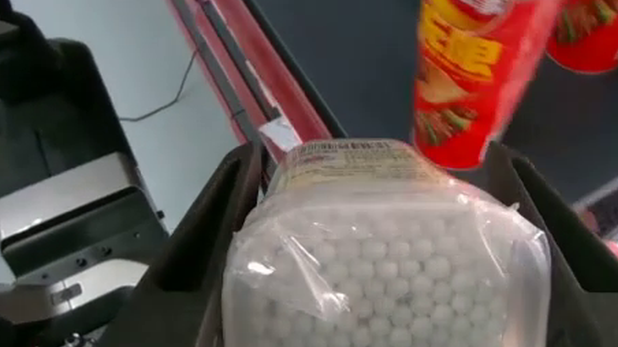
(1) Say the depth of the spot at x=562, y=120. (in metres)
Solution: 0.333 metres
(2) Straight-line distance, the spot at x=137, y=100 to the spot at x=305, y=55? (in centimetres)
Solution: 131.5 centimetres
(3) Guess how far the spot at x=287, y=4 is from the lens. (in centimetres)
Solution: 43.5 centimetres
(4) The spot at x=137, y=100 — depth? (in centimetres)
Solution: 156.8 centimetres
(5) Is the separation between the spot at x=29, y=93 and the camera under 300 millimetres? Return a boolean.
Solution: False
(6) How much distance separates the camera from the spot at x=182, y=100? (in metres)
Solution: 1.547 metres
